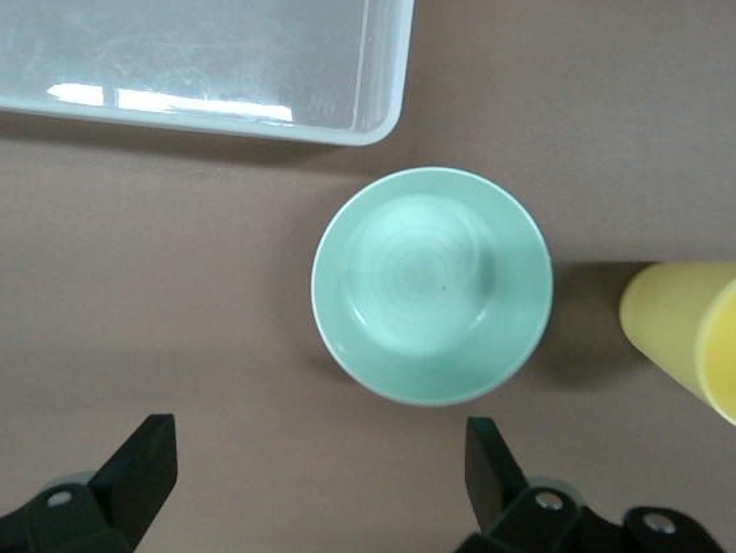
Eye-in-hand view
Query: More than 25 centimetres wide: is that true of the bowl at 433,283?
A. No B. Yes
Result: A
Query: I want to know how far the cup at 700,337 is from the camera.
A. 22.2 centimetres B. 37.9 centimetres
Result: A
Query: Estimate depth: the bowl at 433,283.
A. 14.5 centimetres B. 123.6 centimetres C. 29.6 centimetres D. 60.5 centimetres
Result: C
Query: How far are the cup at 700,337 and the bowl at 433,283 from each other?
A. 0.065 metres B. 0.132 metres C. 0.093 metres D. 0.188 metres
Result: B
